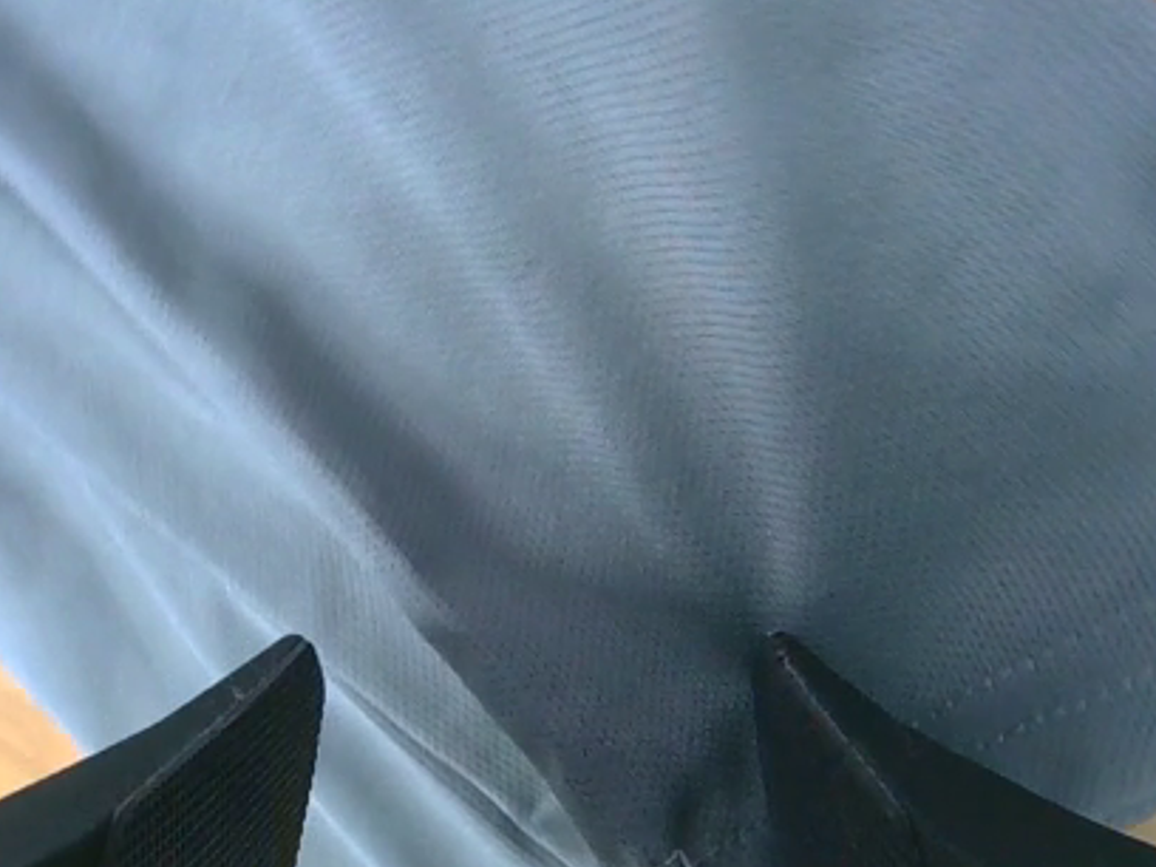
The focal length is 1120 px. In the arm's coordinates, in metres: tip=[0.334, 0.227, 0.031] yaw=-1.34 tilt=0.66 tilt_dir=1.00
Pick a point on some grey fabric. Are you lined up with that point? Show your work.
Grey fabric: at (528, 267)
Going straight down, the gripper lands at: (569, 626)
Gap right in the picture: about -0.006 m
Gap up in the picture: about 0.050 m
Picture right, in the arm's axes = (cos(yaw), sin(yaw)) = (cos(-1.34), sin(-1.34)) = (0.229, -0.973)
Picture up, in the arm's axes = (-sin(yaw), cos(yaw)) = (0.973, 0.229)
Move = gap right * picture right + gap up * picture up = -0.006 * (0.229, -0.973) + 0.050 * (0.973, 0.229) = (0.047, 0.017) m
New position = tip + move = (0.334, 0.227) + (0.047, 0.017) = (0.381, 0.244) m
Length of the move = sqrt(0.047^2 + 0.017^2) = 0.050 m
Lined up (within 0.02 m)? 0.050 >= 0.02, so no
